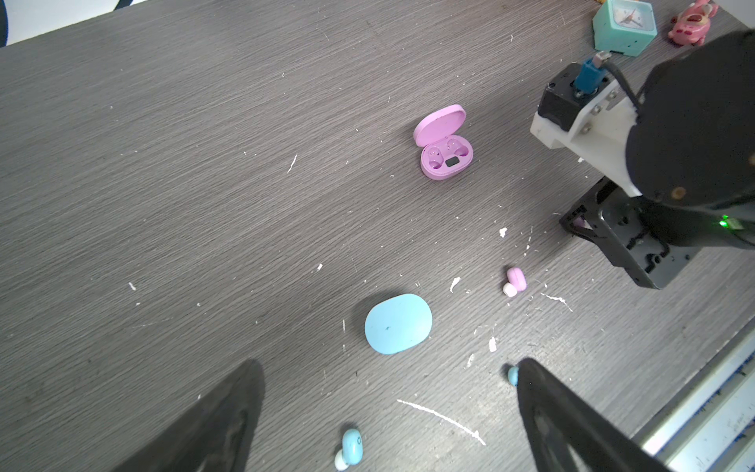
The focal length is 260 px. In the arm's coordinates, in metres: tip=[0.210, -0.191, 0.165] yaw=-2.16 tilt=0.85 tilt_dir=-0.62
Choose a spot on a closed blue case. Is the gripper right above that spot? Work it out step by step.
Closed blue case: at (398, 323)
Going straight down, the gripper lands at: (380, 355)
Gap right in the image ≈ 0.015 m
Gap up in the image ≈ 0.023 m
Image right, in the arm's axes = (cos(yaw), sin(yaw)) = (cos(-2.16), sin(-2.16)) = (-0.556, -0.831)
Image up, in the arm's axes = (-sin(yaw), cos(yaw)) = (0.831, -0.556)
Move = gap right × image right + gap up × image up = 0.015 × (-0.556, -0.831) + 0.023 × (0.831, -0.556) = (0.011, -0.025) m
Target = tip + move = (0.210, -0.191) + (0.011, -0.025) = (0.221, -0.216) m
Length of the move = √(0.011² + (-0.025)²) = 0.027 m
Lined up (within 0.02 m)? 0.027 ≥ 0.02, so no
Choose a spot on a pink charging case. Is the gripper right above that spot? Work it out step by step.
Pink charging case: at (445, 156)
Going straight down, the gripper lands at: (380, 355)
Gap right in the image ≈ 0.070 m
Gap up in the image ≈ 0.181 m
Image right, in the arm's axes = (cos(yaw), sin(yaw)) = (cos(-2.16), sin(-2.16)) = (-0.556, -0.831)
Image up, in the arm's axes = (-sin(yaw), cos(yaw)) = (0.831, -0.556)
Move = gap right × image right + gap up × image up = 0.070 × (-0.556, -0.831) + 0.181 × (0.831, -0.556) = (0.111, -0.159) m
Target = tip + move = (0.210, -0.191) + (0.111, -0.159) = (0.321, -0.350) m
Length of the move = √(0.111² + (-0.159)²) = 0.194 m
Lined up (within 0.02 m)? 0.194 ≥ 0.02, so no
